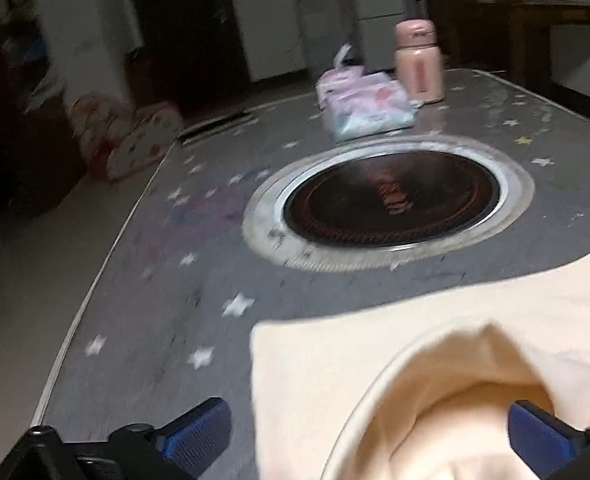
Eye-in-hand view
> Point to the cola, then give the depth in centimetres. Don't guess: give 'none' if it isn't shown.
none
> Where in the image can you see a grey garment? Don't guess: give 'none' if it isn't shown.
none
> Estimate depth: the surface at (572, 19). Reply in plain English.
It's about 173.8 cm away.
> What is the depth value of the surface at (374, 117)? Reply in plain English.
About 62.1 cm.
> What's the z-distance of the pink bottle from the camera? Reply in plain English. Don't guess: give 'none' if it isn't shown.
Around 69.1 cm.
